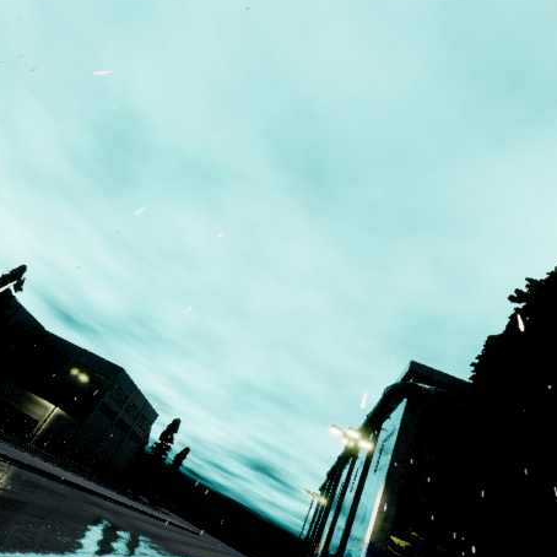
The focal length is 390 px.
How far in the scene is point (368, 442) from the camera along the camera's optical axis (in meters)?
22.5

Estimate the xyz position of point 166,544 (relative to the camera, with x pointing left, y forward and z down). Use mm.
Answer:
(8309, 27577, 19567)

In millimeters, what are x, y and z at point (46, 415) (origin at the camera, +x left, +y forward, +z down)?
(29997, 47764, 17582)

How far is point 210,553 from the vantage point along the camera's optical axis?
43.8m

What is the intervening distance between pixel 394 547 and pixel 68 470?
3459 centimetres

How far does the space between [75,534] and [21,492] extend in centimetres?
381

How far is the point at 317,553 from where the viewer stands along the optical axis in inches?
1701

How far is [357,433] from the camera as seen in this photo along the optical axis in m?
21.9

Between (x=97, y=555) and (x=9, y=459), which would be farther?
(x=9, y=459)

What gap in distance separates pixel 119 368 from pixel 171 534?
28.2 m

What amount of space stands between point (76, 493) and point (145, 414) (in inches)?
2002

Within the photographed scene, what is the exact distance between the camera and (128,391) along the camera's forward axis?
213ft

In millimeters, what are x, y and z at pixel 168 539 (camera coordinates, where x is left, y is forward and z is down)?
(9528, 32359, 22512)

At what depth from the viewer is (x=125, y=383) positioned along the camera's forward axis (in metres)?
63.2

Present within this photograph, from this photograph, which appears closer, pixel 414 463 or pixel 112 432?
pixel 414 463

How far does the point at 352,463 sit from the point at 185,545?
1841 centimetres

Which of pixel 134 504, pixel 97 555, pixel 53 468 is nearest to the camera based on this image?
pixel 97 555

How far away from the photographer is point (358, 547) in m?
24.0

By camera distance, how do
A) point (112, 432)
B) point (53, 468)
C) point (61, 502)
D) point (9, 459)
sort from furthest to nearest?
1. point (112, 432)
2. point (53, 468)
3. point (9, 459)
4. point (61, 502)

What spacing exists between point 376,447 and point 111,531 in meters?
21.3

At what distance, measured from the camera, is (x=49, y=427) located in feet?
159

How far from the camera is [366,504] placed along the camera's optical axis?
88.6 ft

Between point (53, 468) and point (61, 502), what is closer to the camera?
point (61, 502)
